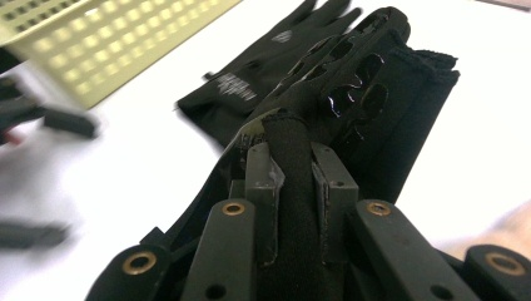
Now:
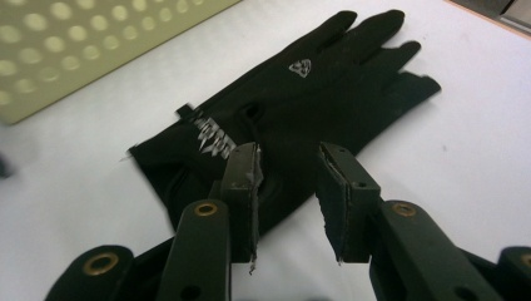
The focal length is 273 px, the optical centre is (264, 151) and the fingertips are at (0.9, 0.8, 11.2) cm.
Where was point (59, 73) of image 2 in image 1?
[119, 67]
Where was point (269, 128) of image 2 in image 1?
[266, 74]
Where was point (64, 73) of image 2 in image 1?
[122, 67]
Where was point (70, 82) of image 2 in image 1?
[126, 73]
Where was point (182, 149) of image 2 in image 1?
[212, 94]
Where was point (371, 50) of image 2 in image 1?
[328, 20]
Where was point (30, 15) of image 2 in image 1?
[102, 28]
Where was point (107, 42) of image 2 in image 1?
[147, 42]
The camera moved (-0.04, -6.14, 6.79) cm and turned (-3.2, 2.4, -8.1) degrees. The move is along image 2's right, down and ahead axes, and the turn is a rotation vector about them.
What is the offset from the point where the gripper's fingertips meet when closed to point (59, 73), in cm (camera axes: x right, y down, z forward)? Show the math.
In image 1: (119, 67)
Lens distortion: small
With the camera's turn undone = (119, 67) rotated by (3.2, -2.4, 8.1) degrees = (116, 26)
Shift in x = 116 - 59 = 57 px
Pixels from centre = 116 - 264 = -148 px
Depth = (focal length * move right - pixels from centre * move ahead) / shift = (273 * (-0.04) - (-148) * 6.79) / 57 = (-10.92 - (-1004.92)) / 57 = 994 / 57 = 17.4 cm
Right of the camera = (x - centre x) * depth / focal length = (59 - 264) * 17.4 / 273 = -13.1 cm
Down from the camera = (y - centre y) * depth / focal length = (73 - 151) * 17.4 / 273 = -5.0 cm
From the fingertips = (right, down, depth) - fingertips = (-13.1, -5.0, 17.4) - (0.9, 0.8, 11.2) = (-14.0, -5.8, 6.2) cm
Between the fingers? no
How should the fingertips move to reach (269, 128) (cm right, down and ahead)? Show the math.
In image 1: (266, 74)
Lens distortion: small
With the camera's turn undone = (266, 74) rotated by (3.2, -2.4, 8.1) degrees = (267, 58)
Shift in y = 58 - 128 = -70 px
Pixels from centre = 58 - 151 = -93 px
Depth = (focal length * move down - pixels from centre * move ahead) / shift = (273 * (-6.14) - (-93) * 6.79) / (-70) = (-1676.22 - (-631.47)) / (-70) = -1044.75 / (-70) = 14.9 cm
Right of the camera = (x - centre x) * depth / focal length = (269 - 264) * 14.9 / 273 = 0.3 cm
Down from the camera = (y - centre y) * depth / focal length = (128 - 151) * 14.9 / 273 = -1.3 cm
From the fingertips = (right, down, depth) - fingertips = (0.3, -1.3, 14.9) - (0.9, 0.8, 11.2) = (-0.6, -2.1, 3.7) cm
Between the fingers? no
